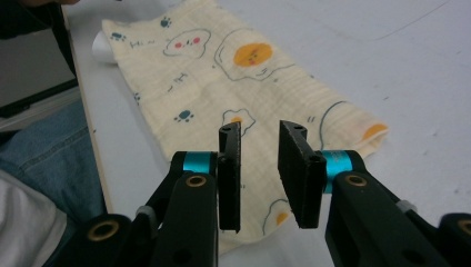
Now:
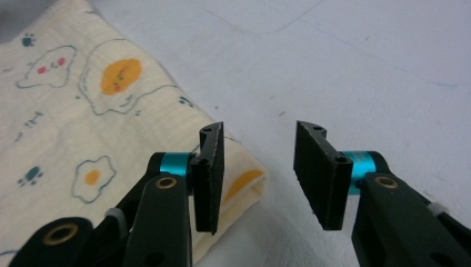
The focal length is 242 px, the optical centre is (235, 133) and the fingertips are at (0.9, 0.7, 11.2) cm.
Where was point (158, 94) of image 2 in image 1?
[292, 68]
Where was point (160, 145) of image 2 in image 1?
[299, 102]
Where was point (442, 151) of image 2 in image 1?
out of view
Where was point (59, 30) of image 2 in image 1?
[193, 17]
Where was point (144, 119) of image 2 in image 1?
[282, 84]
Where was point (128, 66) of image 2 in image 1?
[259, 48]
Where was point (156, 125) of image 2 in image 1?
[293, 89]
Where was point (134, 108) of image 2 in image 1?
[270, 77]
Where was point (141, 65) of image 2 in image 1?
[272, 48]
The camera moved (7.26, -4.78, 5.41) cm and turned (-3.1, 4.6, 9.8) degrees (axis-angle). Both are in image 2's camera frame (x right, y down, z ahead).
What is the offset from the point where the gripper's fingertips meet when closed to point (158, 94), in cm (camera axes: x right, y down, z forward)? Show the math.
Same point in image 1: (292, 68)
Lens distortion: small
Without the rotation = (292, 68) rotated by (3.1, -4.6, -9.8) degrees = (260, 48)
Parallax in x = 260 - 158 = 102 px
Pixels from centre = 260 - 235 = 25 px
Depth = (focal length · move right - pixels from centre · move ahead) / parallax = (242 · 7.26 - 25 · 5.41) / 102 = (1756.92 - 135.25) / 102 = 1621.67 / 102 = 15.9 cm
Right of the camera = (x - centre x) · depth / focal length = (158 - 235) · 15.9 / 242 = -5.1 cm
Down from the camera = (y - centre y) · depth / focal length = (94 - 133) · 15.9 / 242 = -2.6 cm
From the fingertips = (right, down, depth) - fingertips = (-5.1, -2.6, 15.9) - (0.9, 0.7, 11.2) = (-6.0, -3.3, 4.7) cm
Between the fingers? no
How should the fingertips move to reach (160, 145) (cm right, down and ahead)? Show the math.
Same point in image 1: (299, 102)
Lens distortion: small
Without the rotation = (299, 102) rotated by (3.1, -4.6, -9.8) degrees = (272, 81)
Parallax in x = 272 - 160 = 112 px
Pixels from centre = 272 - 235 = 37 px
Depth = (focal length · move right - pixels from centre · move ahead) / parallax = (242 · 7.26 - 37 · 5.41) / 112 = (1756.92 - 200.17) / 112 = 1556.75 / 112 = 13.9 cm
Right of the camera = (x - centre x) · depth / focal length = (160 - 235) · 13.9 / 242 = -4.3 cm
Down from the camera = (y - centre y) · depth / focal length = (145 - 133) · 13.9 / 242 = 0.7 cm
From the fingertips = (right, down, depth) - fingertips = (-4.3, 0.7, 13.9) - (0.9, 0.7, 11.2) = (-5.2, 0.0, 2.7) cm
Between the fingers? no
